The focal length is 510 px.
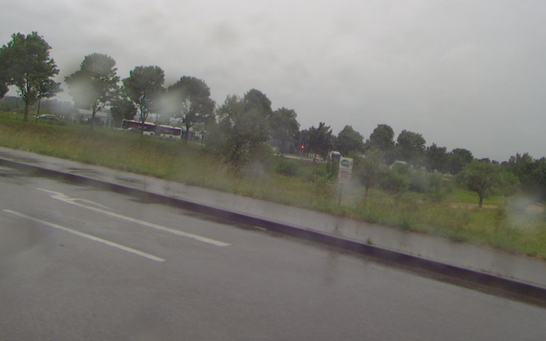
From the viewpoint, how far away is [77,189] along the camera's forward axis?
10550mm

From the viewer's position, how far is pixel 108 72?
64.3m

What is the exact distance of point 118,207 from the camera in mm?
8999

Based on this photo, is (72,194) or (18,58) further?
(18,58)

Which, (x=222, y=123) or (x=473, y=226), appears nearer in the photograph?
(x=473, y=226)

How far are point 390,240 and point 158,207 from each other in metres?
4.29

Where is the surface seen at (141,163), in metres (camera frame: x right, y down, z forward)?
(-3.97, -0.22, 15.45)

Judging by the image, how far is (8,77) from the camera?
56.4 metres

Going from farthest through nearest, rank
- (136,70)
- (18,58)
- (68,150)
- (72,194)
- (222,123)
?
1. (136,70)
2. (18,58)
3. (222,123)
4. (68,150)
5. (72,194)

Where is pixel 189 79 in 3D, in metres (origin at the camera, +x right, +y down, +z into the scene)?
(-12.96, -13.70, 78.28)

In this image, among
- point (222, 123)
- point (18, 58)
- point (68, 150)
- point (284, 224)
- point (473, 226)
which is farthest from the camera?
point (18, 58)

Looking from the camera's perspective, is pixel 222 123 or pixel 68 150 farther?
pixel 222 123

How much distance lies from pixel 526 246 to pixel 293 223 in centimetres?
445

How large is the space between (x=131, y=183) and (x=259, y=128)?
34.0 metres

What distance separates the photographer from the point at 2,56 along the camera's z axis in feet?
184

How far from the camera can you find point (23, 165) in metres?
12.3

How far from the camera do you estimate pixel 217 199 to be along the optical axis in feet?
37.9

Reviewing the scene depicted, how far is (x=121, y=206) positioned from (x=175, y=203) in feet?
3.57

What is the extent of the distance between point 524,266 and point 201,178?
7910mm

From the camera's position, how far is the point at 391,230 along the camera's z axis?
972 cm

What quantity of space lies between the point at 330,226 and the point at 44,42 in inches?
2279

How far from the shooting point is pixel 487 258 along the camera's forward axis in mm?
8166

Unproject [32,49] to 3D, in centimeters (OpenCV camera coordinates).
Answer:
(-2710, -1316, 5713)
